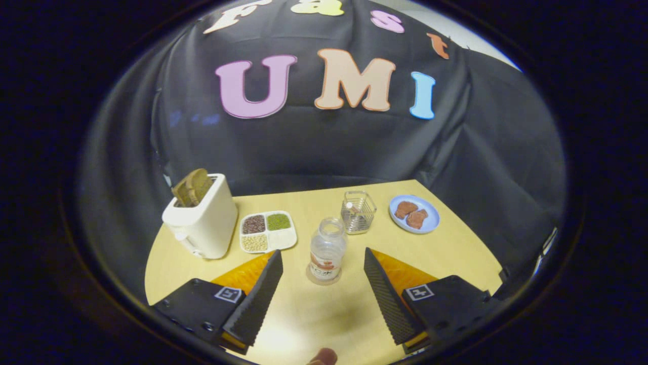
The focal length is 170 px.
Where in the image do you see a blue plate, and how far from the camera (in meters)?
(428,223), 0.473 meters

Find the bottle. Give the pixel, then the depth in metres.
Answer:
(327,251), 0.233 metres

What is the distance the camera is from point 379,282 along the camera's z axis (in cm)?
9.5

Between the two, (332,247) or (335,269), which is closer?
(332,247)

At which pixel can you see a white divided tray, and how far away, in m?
[289,238], 0.386 m

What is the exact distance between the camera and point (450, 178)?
3.029ft

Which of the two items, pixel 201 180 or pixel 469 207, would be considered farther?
pixel 469 207

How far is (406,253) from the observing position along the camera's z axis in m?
0.386

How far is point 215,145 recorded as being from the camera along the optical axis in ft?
1.649

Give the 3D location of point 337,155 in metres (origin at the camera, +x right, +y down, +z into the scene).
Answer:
(0.040, -0.160, 0.677)

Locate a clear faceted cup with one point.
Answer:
(358, 211)

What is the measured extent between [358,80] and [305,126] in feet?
0.975

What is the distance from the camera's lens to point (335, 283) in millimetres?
306

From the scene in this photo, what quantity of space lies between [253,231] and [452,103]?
118.4cm

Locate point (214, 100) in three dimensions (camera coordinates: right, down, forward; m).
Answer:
(-0.402, -0.359, 0.396)

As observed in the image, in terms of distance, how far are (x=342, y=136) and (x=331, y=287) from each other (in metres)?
0.587

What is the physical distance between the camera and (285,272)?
31.5 cm

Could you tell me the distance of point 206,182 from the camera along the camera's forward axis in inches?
13.06

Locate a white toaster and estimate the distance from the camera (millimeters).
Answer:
(205,223), 258 millimeters

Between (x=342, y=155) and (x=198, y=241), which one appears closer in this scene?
(x=198, y=241)

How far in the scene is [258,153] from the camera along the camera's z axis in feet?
1.903

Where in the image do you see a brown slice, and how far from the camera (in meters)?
(192, 187), 0.280 meters

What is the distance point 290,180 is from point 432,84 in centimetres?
90.8
